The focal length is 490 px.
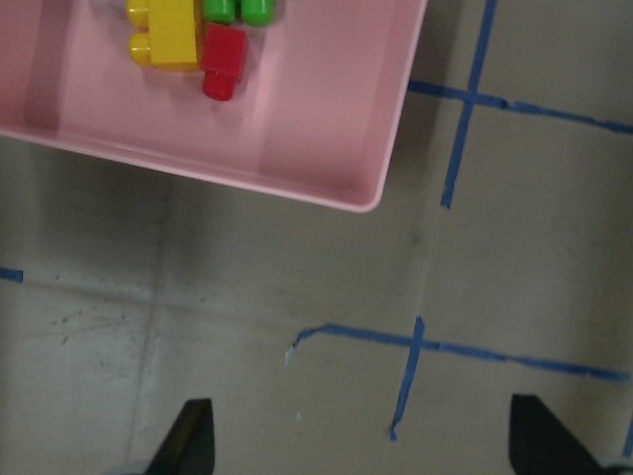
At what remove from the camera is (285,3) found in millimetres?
429

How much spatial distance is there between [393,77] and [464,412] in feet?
1.07

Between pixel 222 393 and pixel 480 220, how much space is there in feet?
0.97

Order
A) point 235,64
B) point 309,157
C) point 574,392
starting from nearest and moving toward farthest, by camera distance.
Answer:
1. point 235,64
2. point 309,157
3. point 574,392

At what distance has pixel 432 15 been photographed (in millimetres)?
437

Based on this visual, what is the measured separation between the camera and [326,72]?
437mm

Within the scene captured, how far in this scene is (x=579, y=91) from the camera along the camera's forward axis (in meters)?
0.45

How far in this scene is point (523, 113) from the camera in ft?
1.47

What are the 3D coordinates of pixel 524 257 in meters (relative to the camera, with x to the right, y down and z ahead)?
(0.199, 0.019, 0.465)

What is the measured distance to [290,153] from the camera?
1.458ft

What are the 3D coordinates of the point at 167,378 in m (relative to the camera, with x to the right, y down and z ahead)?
(-0.142, 0.134, 0.467)

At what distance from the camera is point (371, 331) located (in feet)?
1.54

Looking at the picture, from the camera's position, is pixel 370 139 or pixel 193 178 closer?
pixel 370 139

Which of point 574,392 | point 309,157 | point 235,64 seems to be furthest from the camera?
point 574,392

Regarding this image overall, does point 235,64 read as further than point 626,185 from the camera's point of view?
No

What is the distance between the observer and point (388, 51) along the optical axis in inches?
16.38

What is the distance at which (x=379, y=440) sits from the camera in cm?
48.1

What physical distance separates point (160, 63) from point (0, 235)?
0.719 feet

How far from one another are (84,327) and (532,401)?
427 millimetres

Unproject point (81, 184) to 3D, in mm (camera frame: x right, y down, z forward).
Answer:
(-213, -49, 444)

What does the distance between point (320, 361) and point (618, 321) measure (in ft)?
0.97

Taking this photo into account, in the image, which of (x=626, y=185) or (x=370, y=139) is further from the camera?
(x=626, y=185)

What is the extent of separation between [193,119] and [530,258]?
1.120 ft
